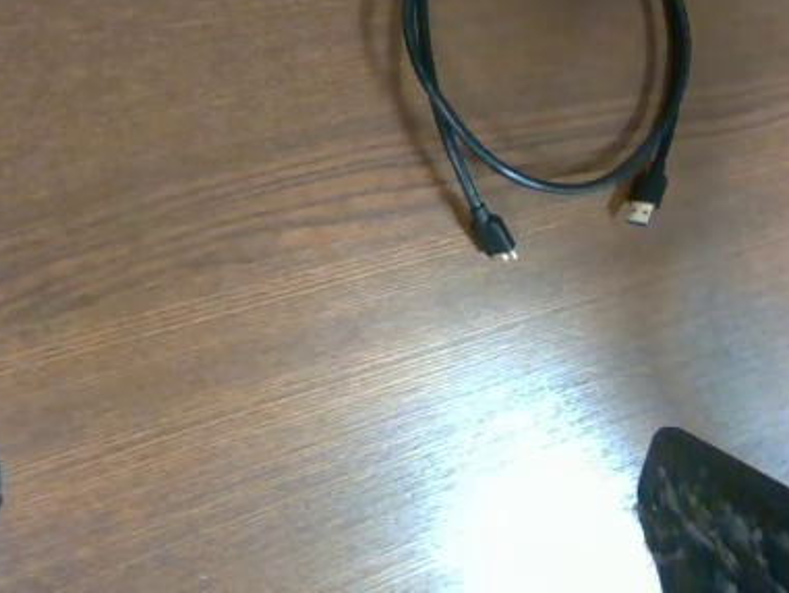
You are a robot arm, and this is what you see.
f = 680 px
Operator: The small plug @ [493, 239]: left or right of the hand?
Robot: right
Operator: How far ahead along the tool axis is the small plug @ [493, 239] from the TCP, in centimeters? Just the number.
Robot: 22.6
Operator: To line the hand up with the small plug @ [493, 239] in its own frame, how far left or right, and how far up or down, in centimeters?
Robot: 8.0 right and 8.3 down
